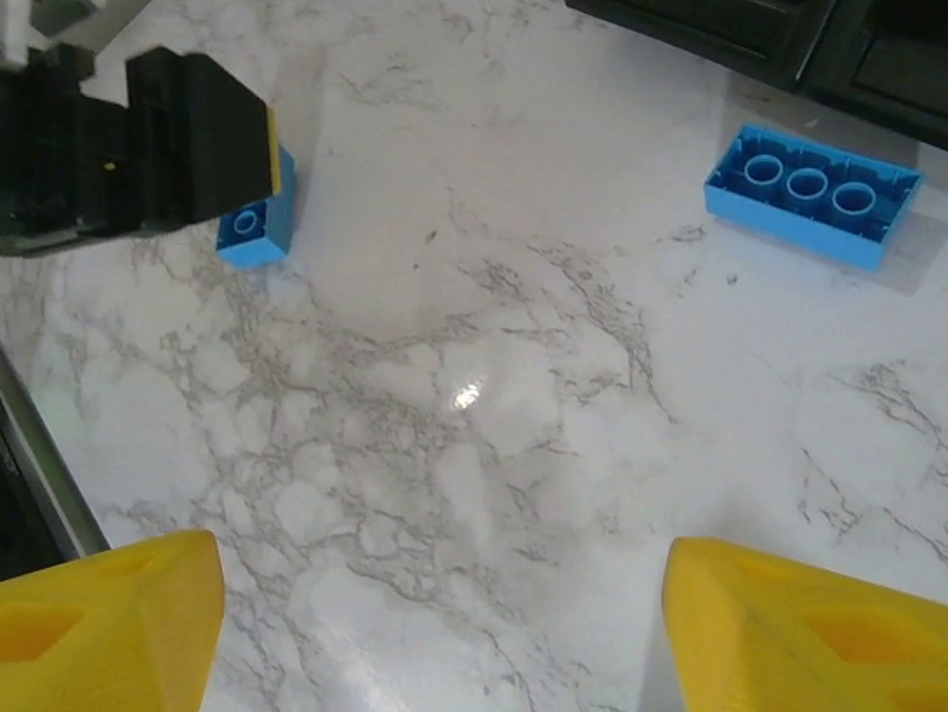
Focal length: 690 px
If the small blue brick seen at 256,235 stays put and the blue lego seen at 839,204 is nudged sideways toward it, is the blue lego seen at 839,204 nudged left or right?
left

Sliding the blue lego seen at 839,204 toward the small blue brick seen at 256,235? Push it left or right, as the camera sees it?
left

